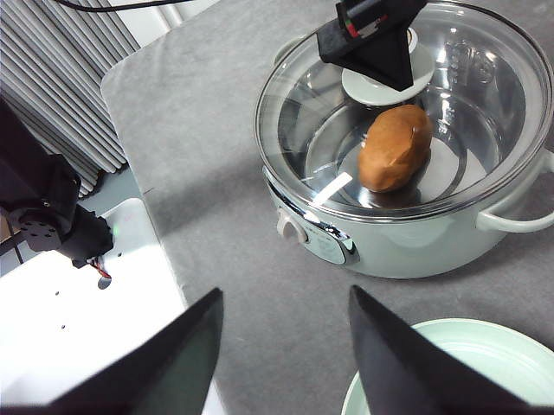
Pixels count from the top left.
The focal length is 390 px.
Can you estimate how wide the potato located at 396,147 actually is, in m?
Around 0.064 m across.
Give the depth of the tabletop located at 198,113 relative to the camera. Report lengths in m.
That's 0.603 m.
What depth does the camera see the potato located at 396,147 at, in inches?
It's 13.8 in away.
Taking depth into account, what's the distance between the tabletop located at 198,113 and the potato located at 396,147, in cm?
About 35.5 cm.
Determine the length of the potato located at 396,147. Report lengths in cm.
It comes to about 9.0 cm.
